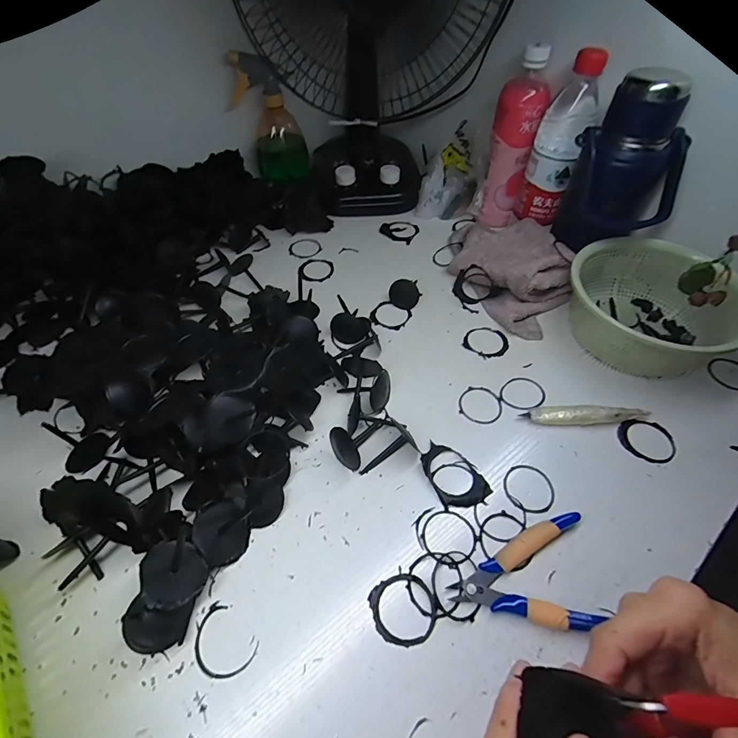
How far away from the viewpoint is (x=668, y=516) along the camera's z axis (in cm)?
34.3

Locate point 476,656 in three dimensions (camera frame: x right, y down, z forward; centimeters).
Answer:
(7.5, 20.2, 28.2)

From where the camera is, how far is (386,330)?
1.587ft

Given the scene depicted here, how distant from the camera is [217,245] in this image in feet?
1.83

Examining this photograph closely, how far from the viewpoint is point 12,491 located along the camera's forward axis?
36.1 cm

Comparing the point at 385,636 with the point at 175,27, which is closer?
the point at 385,636

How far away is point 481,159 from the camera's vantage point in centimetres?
58.1

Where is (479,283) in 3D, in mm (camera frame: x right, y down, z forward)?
(140, -108, 509)

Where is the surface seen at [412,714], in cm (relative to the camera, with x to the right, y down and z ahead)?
(2.9, 22.6, 26.3)

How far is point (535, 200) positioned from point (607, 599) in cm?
46.5

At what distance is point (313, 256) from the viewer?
575 millimetres

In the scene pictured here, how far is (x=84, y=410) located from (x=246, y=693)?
267mm

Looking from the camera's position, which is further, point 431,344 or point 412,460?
point 431,344

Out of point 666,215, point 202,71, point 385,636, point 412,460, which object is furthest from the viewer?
point 202,71

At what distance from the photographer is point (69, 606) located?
0.30 meters

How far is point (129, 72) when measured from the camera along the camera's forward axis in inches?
21.17

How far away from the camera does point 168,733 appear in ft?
0.85

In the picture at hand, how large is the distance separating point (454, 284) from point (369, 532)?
0.33m

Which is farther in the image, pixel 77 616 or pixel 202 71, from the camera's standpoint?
pixel 202 71

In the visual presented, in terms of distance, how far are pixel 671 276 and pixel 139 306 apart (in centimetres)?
61.0

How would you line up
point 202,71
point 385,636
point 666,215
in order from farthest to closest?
1. point 202,71
2. point 666,215
3. point 385,636

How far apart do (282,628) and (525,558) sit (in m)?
0.19

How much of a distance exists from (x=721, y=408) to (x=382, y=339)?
1.173ft
